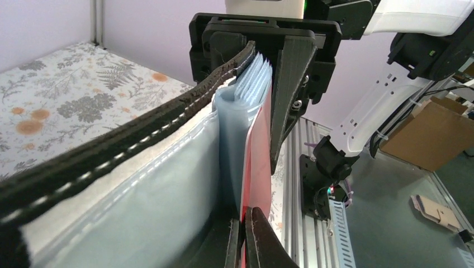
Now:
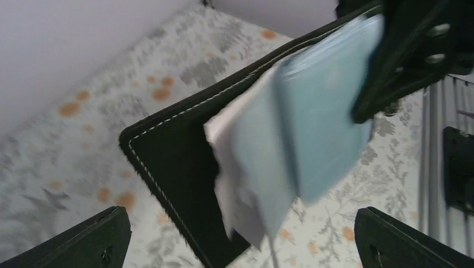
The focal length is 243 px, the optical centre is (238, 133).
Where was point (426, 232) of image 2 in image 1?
[289, 238]
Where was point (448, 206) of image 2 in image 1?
[303, 215]
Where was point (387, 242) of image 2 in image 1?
on the gripper
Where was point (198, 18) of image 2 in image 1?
[86, 56]
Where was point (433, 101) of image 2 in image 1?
[293, 136]
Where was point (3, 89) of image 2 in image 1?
out of view
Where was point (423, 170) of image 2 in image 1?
[287, 188]
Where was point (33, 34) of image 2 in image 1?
out of view
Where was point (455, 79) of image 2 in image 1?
[307, 120]
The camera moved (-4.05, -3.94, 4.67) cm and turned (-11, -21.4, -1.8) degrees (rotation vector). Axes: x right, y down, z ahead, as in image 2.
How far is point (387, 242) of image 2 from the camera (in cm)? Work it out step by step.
In image 1: it moves with the camera, so can't triangulate
Estimated depth ≈ 7.3 cm
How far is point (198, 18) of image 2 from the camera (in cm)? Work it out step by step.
In image 1: (86, 56)
Lens distortion: small
Without the rotation = (86, 56) rotated by (11, 21.4, 1.8) degrees = (189, 13)
Shift in x = 189 - 198 = -9 px, too small to triangulate
Estimated depth ≈ 71.1 cm
